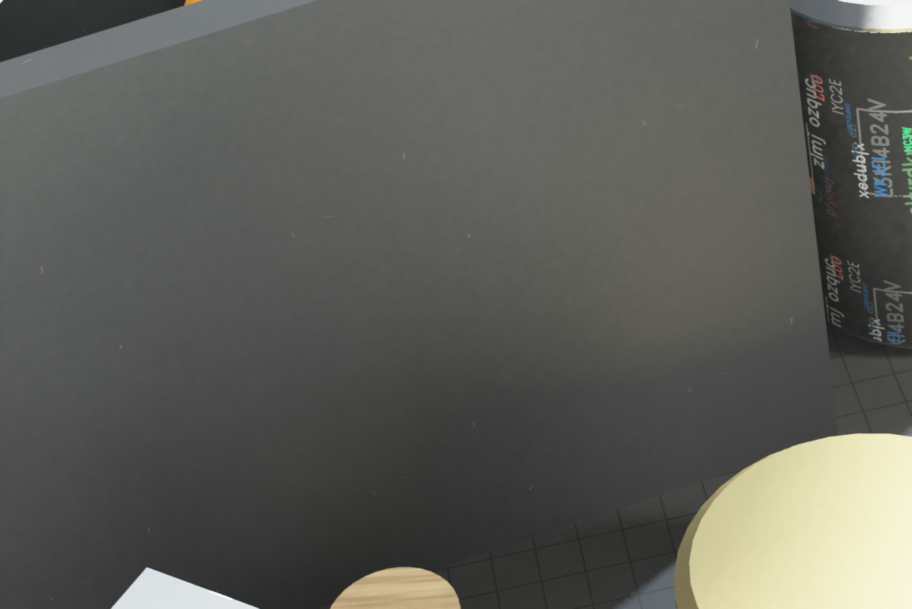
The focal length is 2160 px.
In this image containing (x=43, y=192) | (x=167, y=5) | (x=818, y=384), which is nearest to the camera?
(x=43, y=192)

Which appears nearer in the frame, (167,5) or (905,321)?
(905,321)

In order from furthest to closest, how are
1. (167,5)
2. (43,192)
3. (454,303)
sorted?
(167,5) > (454,303) > (43,192)

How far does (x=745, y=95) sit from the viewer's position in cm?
48.8

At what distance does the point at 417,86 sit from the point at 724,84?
0.071m

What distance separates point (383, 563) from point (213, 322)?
0.303 ft

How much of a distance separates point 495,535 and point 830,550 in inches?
3.90

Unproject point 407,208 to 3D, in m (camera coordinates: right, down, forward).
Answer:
(-0.011, -0.021, 0.483)

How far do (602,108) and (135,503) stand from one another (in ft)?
0.479

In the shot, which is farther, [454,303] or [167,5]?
[167,5]

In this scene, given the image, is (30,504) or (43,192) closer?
(43,192)

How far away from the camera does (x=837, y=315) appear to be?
0.582 m

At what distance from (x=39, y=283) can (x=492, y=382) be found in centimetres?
11.4

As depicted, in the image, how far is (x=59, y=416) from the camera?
49.3cm

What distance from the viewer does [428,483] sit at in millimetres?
534

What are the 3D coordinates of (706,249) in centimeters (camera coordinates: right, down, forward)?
(5.9, -1.3, 51.2)

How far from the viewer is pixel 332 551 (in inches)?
21.25

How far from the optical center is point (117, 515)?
1.690 feet

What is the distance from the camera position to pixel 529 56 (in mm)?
467

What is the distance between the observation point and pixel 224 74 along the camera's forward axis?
451 mm

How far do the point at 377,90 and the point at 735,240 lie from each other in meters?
0.102

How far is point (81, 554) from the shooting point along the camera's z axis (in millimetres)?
519

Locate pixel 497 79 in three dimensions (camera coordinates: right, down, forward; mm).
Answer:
(9, -49, 468)
